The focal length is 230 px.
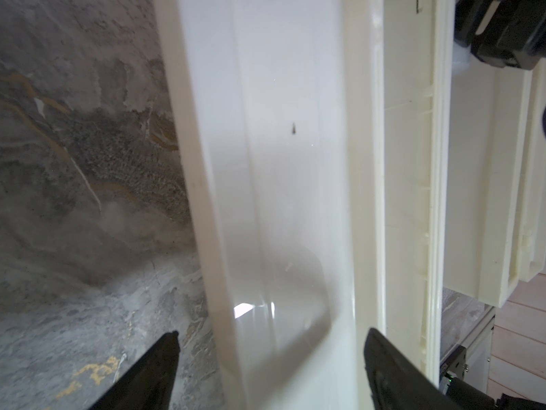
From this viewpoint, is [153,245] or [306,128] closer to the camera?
[306,128]

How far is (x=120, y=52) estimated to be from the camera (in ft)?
0.368

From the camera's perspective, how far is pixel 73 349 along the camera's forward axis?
0.111 metres

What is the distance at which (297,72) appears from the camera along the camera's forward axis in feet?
0.273

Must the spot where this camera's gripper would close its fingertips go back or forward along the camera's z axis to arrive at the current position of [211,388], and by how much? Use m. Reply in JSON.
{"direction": "forward", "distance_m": 0.059}

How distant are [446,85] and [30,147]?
175 millimetres

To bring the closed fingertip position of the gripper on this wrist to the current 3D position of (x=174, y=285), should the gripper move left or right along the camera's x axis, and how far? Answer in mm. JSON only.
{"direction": "left", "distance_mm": 57}

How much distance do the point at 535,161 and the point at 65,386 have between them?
45.8 cm

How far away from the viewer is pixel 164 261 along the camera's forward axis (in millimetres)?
131

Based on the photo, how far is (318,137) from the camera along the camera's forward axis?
93mm

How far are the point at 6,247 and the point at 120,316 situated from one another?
2.21 inches

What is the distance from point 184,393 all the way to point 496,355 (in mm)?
803

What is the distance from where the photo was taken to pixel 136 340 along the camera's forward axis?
0.412ft

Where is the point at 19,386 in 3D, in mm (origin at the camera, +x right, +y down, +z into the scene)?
(-116, 77, 101)

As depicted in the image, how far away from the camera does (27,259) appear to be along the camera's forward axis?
100mm

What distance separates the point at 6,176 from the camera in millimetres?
94

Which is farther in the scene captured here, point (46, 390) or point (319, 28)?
point (46, 390)

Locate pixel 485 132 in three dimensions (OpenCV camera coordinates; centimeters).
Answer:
(22.8, -7.3, 25.0)

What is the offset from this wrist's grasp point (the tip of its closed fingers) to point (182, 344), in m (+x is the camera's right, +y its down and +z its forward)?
(-0.055, 0.028, 0.046)

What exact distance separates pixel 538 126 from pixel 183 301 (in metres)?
0.401

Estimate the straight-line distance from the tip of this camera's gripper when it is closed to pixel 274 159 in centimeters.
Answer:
6.9

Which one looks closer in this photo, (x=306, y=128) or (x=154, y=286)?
(x=306, y=128)

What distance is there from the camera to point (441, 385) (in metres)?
0.386

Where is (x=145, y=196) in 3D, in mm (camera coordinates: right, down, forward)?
(-69, -4, 123)

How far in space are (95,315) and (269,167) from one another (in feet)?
0.370
